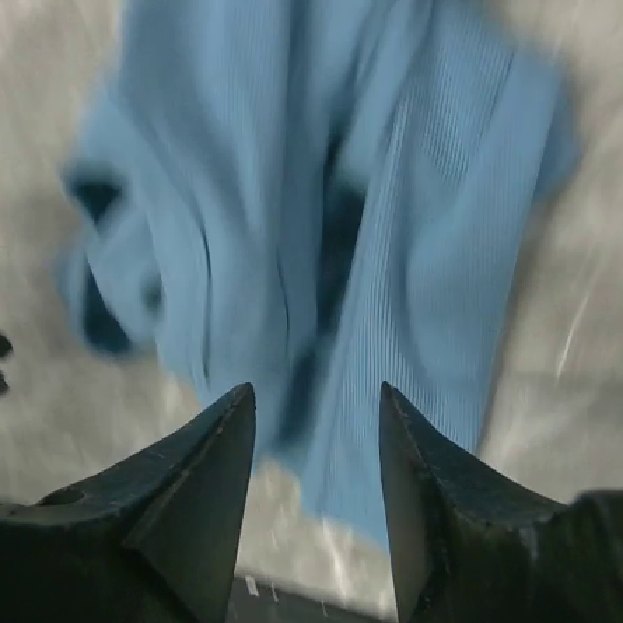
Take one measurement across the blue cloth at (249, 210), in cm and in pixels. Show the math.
Physical span ≈ 17.1 cm
Endpoints: (76, 150), (507, 301)
Span in pixels = √((507 - 76)² + (301 - 150)²) = 457 px
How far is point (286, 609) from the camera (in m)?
0.278
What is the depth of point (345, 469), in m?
0.231
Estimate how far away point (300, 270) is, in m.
0.198
